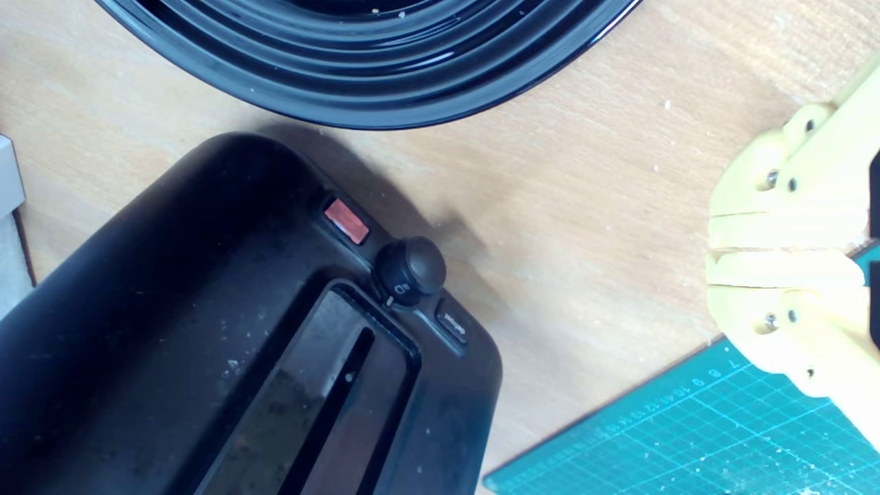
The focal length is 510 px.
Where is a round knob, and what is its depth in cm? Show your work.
Location: (410, 265)
Endpoints: (379, 284), (442, 256)
Apparent size = sqrt((442 - 379)^2 + (284 - 256)^2) = 69 px
True size: about 3.9 cm
Distance = focal length * true size / apparent size = 510 * 3.9 / 69 = 28.8 cm
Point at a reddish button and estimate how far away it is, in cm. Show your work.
Location: (349, 224)
Endpoints: (330, 205), (364, 238)
Apparent size = sqrt((364 - 330)^2 + (238 - 205)^2) = 47 px
True size: about 2.6 cm
Distance = focal length * true size / apparent size = 510 * 2.6 / 47 = 28.2 cm
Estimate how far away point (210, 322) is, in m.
0.216
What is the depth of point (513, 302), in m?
0.369
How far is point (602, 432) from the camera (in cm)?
42.9
